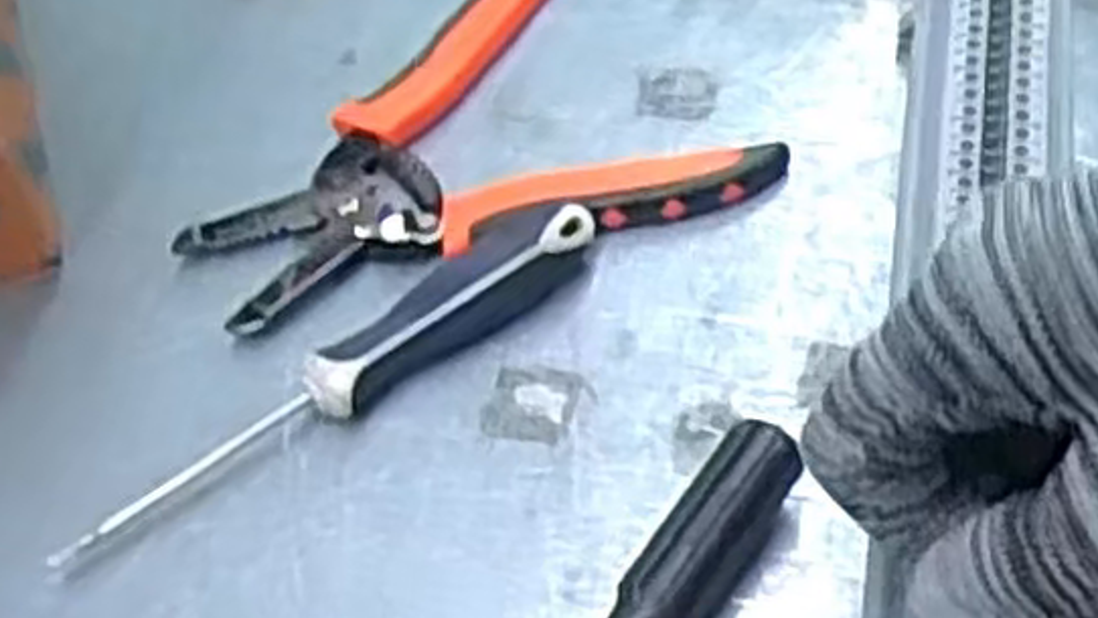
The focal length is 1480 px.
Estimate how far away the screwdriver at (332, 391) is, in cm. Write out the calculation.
Opposite edges: (69, 573), (581, 203)
Actual size parallel to the image plane ≈ 16.4 cm
Size in pixels = √((581 - 69)² + (573 - 203)²) = 632 px
Distance = focal length · actual size / size in pixels = 1480 · 16.4 / 632 = 38.4 cm
